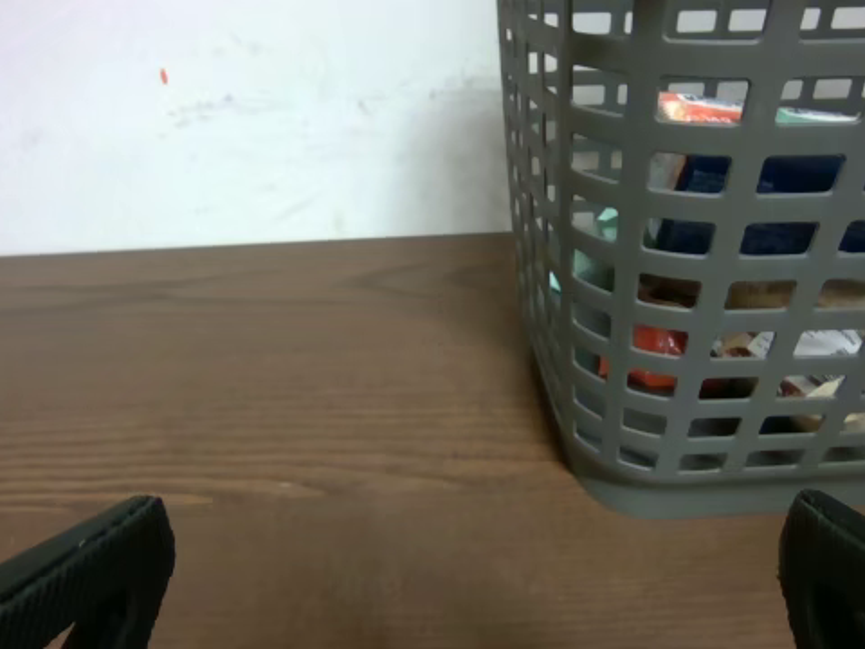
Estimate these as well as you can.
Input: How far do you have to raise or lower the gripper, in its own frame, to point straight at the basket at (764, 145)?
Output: 4.4 centimeters up
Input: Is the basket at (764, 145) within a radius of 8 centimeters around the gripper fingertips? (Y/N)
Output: N
